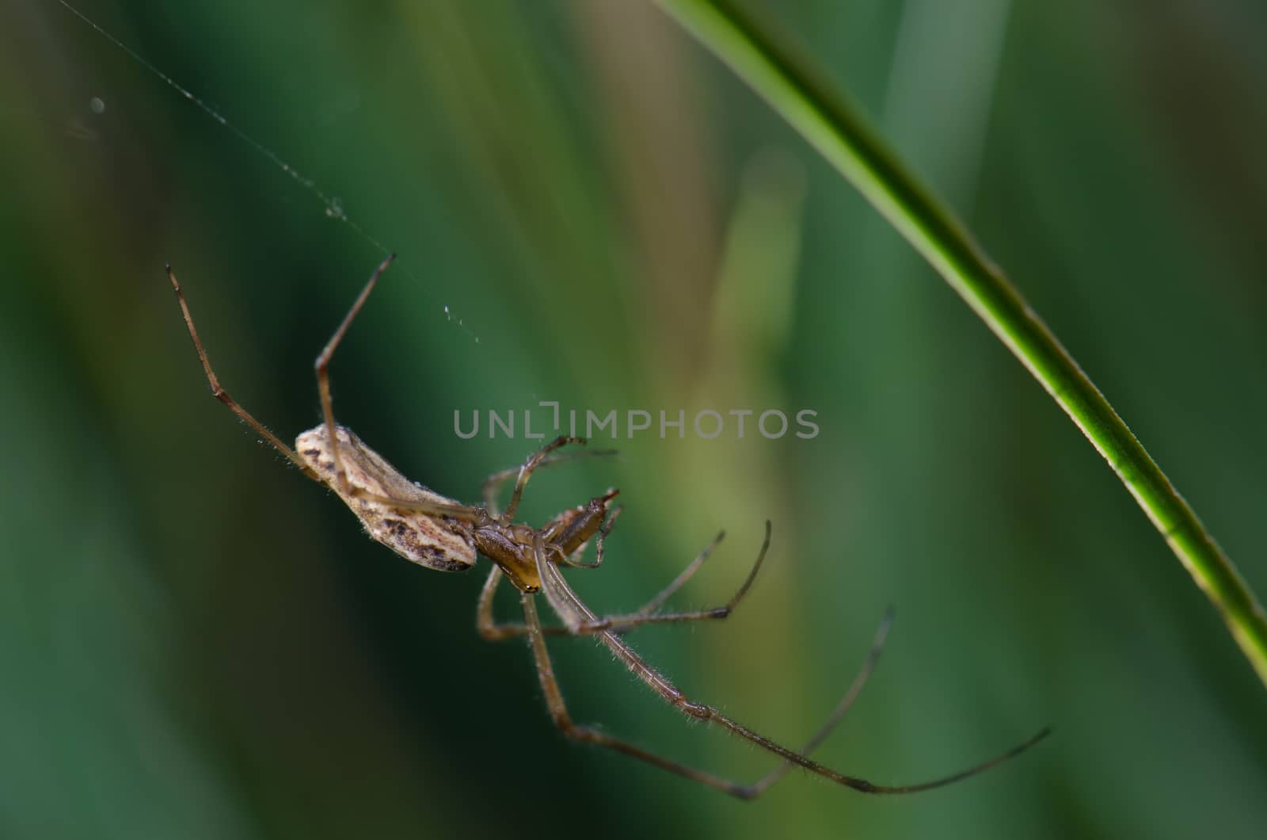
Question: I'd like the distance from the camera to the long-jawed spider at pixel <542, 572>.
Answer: Close to 39 millimeters.

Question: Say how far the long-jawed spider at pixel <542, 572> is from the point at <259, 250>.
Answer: Estimated: 15 millimeters.

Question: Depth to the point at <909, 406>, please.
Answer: 39 millimeters.

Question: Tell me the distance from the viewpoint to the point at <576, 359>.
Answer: Depth: 38 millimeters.

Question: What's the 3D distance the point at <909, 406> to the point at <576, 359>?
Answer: Best guess: 11 millimeters.

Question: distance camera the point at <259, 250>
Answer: 42 millimeters from the camera.

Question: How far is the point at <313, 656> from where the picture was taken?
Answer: 47 millimeters from the camera.

